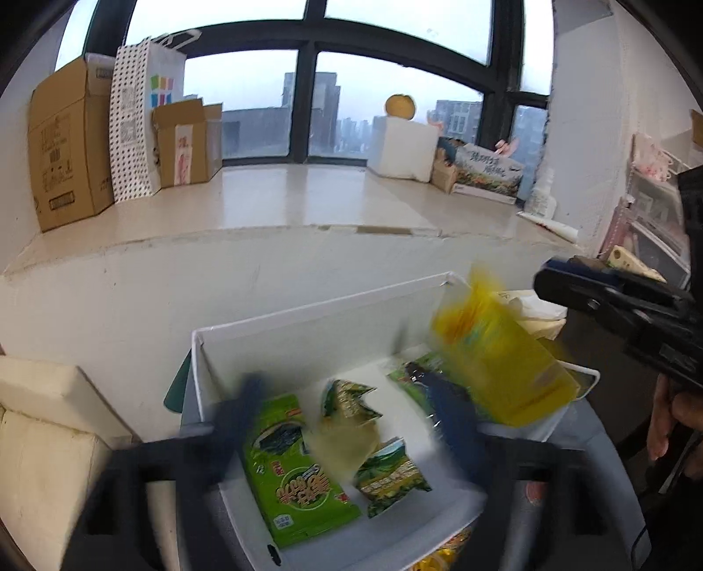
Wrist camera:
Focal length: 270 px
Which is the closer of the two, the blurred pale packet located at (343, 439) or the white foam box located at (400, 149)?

In this photo, of the blurred pale packet located at (343, 439) and the white foam box located at (400, 149), the one closer to the camera is the blurred pale packet.

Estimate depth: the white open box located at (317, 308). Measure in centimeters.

The distance between the lens and the white open box located at (317, 308) is 23.6 cm.

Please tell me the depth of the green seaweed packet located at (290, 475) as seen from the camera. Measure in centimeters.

The distance from the camera to the green seaweed packet located at (290, 475) is 20.0 cm.

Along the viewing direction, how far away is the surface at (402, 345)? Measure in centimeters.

The camera sees the surface at (402, 345) at a depth of 33.9 cm.

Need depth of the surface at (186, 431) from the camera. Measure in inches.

The distance from the camera to the surface at (186, 431) is 2.7 in.

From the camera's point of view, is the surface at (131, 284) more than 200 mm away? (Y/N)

Y.

